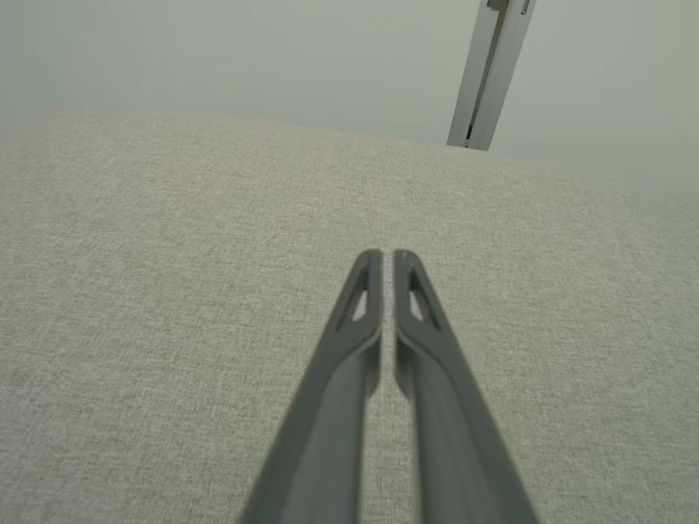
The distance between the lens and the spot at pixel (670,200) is 15 inches.
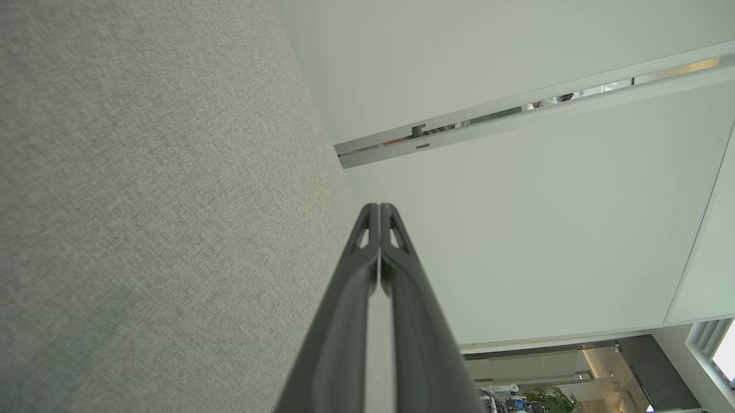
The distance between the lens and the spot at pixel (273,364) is 8 inches.
